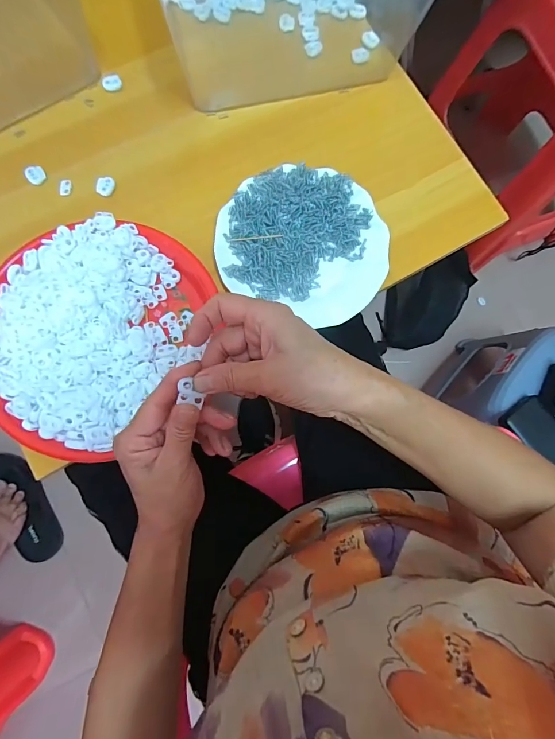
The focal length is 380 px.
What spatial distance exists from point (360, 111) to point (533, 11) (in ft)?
1.283

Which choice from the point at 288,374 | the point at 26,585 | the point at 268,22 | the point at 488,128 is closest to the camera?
the point at 288,374

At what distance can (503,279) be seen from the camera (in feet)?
3.063

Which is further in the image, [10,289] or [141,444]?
[10,289]

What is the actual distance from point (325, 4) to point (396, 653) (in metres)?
0.670

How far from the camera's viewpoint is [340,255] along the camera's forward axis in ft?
1.399

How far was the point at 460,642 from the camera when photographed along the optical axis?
220mm

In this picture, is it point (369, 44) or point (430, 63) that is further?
point (430, 63)

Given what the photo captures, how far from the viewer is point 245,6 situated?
46.6 centimetres

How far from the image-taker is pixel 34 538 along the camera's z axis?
0.767 metres

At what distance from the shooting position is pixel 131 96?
44.3 cm

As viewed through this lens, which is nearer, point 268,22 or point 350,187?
point 350,187

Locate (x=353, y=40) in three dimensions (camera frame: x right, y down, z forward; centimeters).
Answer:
(9.3, -40.7, 47.1)

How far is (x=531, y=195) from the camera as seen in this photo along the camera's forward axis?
2.284 ft

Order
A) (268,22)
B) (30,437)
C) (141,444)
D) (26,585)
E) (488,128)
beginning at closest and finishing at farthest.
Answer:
(141,444)
(30,437)
(268,22)
(26,585)
(488,128)

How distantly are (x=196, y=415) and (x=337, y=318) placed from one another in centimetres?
20.3

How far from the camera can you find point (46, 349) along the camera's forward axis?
1.168 ft

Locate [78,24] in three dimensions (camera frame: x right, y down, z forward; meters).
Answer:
(-0.214, -0.372, 0.410)

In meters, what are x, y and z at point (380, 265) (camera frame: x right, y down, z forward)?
(0.112, -0.114, 0.415)

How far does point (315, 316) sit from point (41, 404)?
0.920 feet

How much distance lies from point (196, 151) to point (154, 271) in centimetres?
17.1

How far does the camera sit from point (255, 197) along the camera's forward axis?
411mm

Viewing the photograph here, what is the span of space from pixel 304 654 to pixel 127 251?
1.252 ft
